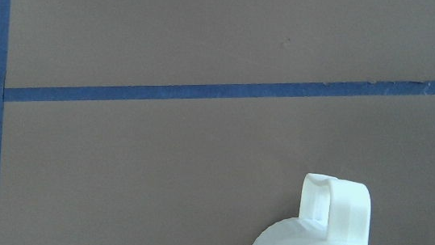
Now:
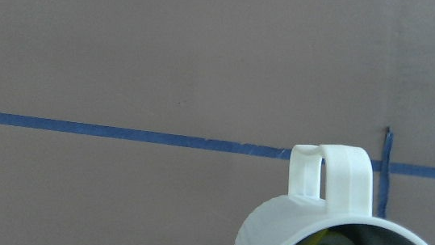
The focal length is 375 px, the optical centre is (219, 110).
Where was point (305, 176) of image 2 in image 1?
moved
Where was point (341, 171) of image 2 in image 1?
moved
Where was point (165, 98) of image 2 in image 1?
[264, 39]
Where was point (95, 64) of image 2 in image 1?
[168, 10]
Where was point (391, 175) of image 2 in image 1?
out of view
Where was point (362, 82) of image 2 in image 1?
out of view
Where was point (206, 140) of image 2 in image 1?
[325, 84]
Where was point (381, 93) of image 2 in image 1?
out of view
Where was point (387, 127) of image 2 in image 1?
out of view
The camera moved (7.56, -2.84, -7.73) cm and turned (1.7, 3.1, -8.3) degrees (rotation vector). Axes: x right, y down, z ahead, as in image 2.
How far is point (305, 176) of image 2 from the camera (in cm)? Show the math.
In image 1: it moved, so can't triangulate
Depth ≈ 24.7 cm
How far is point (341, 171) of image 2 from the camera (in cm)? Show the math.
In image 1: it moved, so can't triangulate
Depth ≈ 20.5 cm
